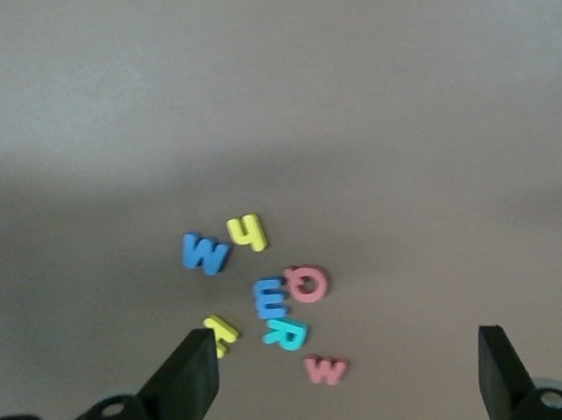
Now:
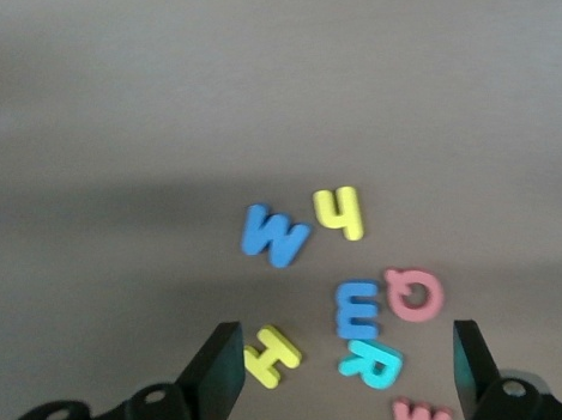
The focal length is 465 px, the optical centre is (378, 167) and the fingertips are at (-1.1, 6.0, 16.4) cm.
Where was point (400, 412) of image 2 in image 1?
[310, 364]
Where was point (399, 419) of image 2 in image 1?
[310, 369]
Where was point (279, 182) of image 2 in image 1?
[203, 216]
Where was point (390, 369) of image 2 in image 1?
[298, 336]
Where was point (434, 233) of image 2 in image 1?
[314, 240]
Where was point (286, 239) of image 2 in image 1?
[213, 255]
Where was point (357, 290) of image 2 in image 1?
[267, 285]
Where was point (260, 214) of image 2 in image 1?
[193, 240]
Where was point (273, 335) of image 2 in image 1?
[215, 321]
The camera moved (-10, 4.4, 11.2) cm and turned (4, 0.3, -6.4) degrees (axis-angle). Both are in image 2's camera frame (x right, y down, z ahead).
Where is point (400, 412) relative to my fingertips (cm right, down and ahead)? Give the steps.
Match in image 1: (310, 364)
Lens distortion: small
With the camera's turn undone = (310, 364) rotated by (-4, -0.3, 6.4) degrees = (281, 394)
Parallax in x = 281 − 400 = -119 px
Pixels from centre = 281 − 378 = -97 px
Depth = (focal length × move right − pixels from centre × move ahead) / parallax = (465 × (-10) − (-97) × 11.2) / (-119) = (-4650 − (-1086.4)) / (-119) = -3563.6 / (-119) = 29.9 cm
Right of the camera = (x − centre x) × depth / focal length = (400 − 378) × 29.9 / 465 = 1.4 cm
Down from the camera = (y − centre y) × depth / focal length = (412 − 167) × 29.9 / 465 = 15.8 cm
Offset = (right, down, depth) − fingertips = (1.4, 15.8, 29.9) − (-1.1, 6.0, 16.4) = (2.5, 9.8, 13.5) cm
Between the fingers? no
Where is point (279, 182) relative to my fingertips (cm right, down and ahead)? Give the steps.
Match in image 1: (203, 216)
Lens distortion: small
With the camera's turn undone = (203, 216) rotated by (-4, -0.3, 6.4) degrees = (192, 229)
Parallax in x = 192 − 279 = -87 px
Pixels from centre = 192 − 378 = -186 px
Depth = (focal length × move right − pixels from centre × move ahead) / parallax = (465 × (-10) − (-186) × 11.2) / (-87) = (-4650 − (-2083.2)) / (-87) = -2566.8 / (-87) = 29.5 cm
Right of the camera = (x − centre x) × depth / focal length = (279 − 378) × 29.5 / 465 = -6.3 cm
Down from the camera = (y − centre y) × depth / focal length = (182 − 167) × 29.5 / 465 = 1.0 cm
Offset = (right, down, depth) − fingertips = (-6.3, 1.0, 29.5) − (-1.1, 6.0, 16.4) = (-5.2, -5.0, 13.1) cm
Between the fingers? no
